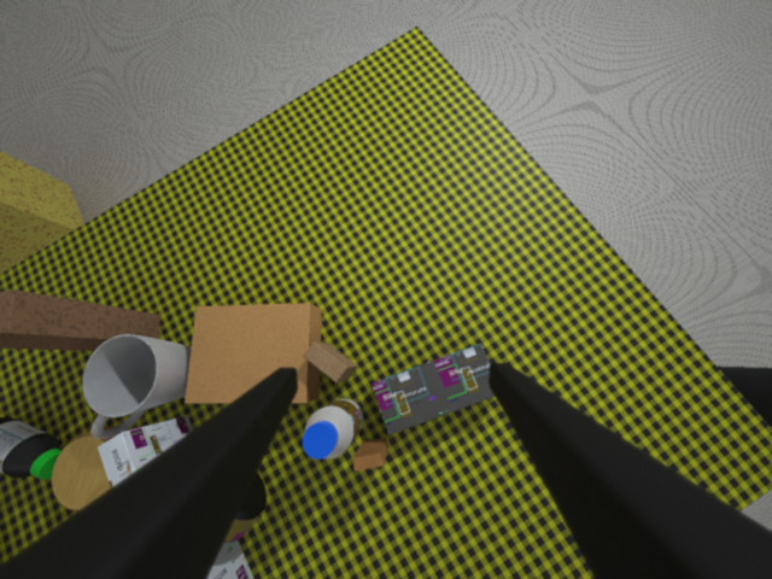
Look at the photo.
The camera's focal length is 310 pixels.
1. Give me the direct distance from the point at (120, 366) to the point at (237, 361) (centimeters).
14.6cm.
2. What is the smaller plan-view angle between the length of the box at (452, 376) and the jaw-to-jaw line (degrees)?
18 deg.
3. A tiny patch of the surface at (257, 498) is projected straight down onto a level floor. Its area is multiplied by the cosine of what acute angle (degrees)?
90 deg.
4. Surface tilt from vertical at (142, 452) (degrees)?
0 deg.
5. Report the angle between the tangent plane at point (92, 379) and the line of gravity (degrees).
3 deg.
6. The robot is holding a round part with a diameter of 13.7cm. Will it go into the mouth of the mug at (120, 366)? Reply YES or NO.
NO.
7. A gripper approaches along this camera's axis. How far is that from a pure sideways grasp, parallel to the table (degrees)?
77 deg.
